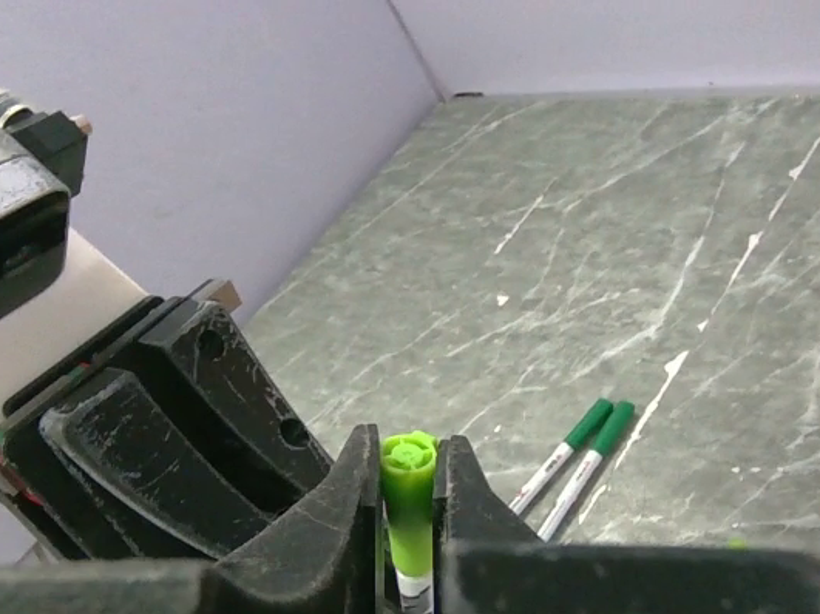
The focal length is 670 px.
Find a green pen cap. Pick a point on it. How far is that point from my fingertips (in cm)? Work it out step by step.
Where the fingertips would meet: pixel (421, 451), depth ≈ 14.9 cm
Green pen cap: pixel (601, 409), depth ≈ 46.3 cm
Ahead = object depth - fingertip depth = 46.3 - 14.9 = 31.4 cm
Right of the fingertips ≈ 11.2 cm
Down from the fingertips ≈ 1.1 cm
Straight-line distance = √(ahead² + right² + down²) = √(31.4² + 11.2² + 1.1²) = 33.4 cm
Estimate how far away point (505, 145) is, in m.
0.747
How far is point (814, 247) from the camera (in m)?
0.469
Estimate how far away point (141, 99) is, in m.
0.672
